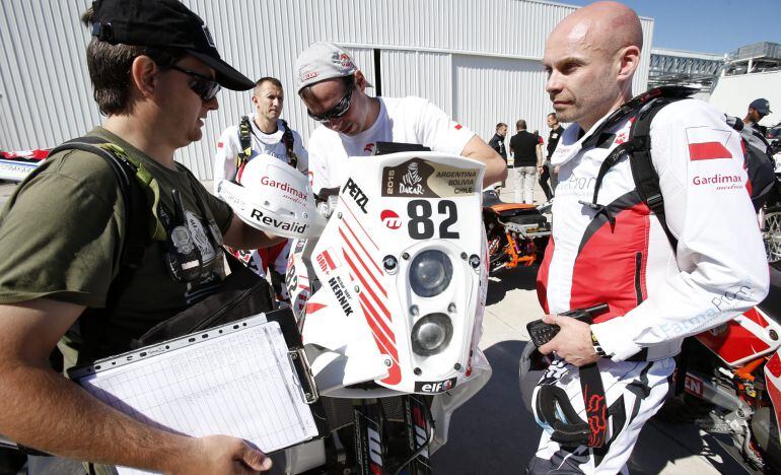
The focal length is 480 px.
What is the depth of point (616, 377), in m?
1.110
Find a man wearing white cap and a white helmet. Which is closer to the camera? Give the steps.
Man wearing white cap: at (371, 119), depth: about 156.0 cm
White helmet: at (273, 199), depth: about 111.9 cm
Compare the depths: 111.9 < 156.0
Answer: white helmet
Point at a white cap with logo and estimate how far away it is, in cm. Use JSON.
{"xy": [324, 64], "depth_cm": 134.8}
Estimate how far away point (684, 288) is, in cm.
97.8
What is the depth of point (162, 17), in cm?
90.5
